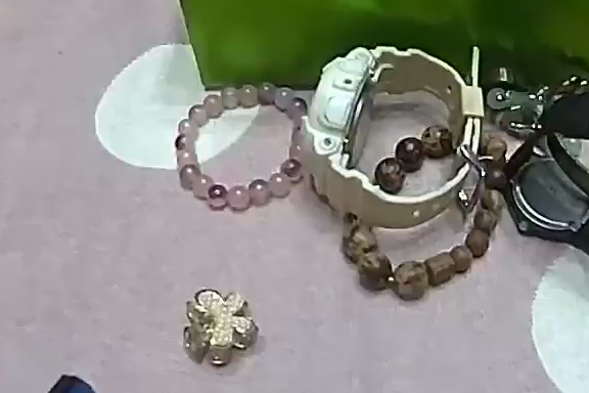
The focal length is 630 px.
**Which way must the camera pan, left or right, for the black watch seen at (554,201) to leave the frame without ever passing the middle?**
Left.

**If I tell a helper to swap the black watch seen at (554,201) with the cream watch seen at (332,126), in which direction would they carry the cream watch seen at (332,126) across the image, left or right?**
Right.

